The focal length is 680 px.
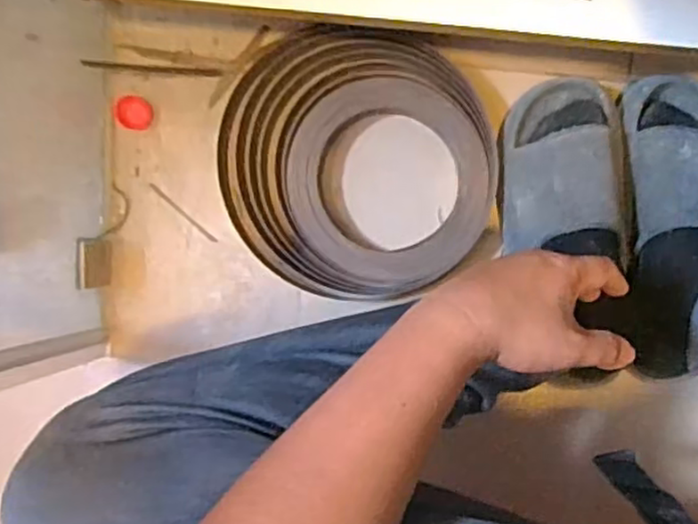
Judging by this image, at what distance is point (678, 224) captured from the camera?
55.9 centimetres

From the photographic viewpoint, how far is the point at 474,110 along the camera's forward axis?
63.3cm

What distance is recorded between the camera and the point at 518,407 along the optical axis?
2.175 feet

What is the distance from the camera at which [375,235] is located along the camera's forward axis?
0.666 metres

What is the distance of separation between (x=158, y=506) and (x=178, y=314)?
13.07 inches

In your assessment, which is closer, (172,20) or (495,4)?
(495,4)

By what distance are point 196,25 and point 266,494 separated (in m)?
0.480

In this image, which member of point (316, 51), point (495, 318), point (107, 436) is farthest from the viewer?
point (316, 51)

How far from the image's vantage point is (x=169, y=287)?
707 mm

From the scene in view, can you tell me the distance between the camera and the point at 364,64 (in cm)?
64.8

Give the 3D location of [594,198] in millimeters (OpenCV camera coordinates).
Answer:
(203, -54, 548)

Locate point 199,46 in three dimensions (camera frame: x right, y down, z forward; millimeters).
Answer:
(-128, -193, 689)

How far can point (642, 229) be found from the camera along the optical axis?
586 mm

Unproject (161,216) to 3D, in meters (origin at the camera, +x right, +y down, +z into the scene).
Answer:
(-0.169, -0.039, 0.700)

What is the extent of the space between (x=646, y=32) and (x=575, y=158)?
0.364ft

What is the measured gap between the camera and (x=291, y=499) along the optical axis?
342 mm

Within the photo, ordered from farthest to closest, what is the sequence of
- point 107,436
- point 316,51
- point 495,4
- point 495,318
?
point 316,51, point 495,4, point 107,436, point 495,318

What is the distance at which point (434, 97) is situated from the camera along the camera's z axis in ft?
2.096

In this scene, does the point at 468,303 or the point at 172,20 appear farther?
the point at 172,20

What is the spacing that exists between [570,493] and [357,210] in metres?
0.353

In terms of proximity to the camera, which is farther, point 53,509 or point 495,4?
point 495,4

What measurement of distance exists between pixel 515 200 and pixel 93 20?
43.9 centimetres

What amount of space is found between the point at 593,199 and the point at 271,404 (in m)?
0.308
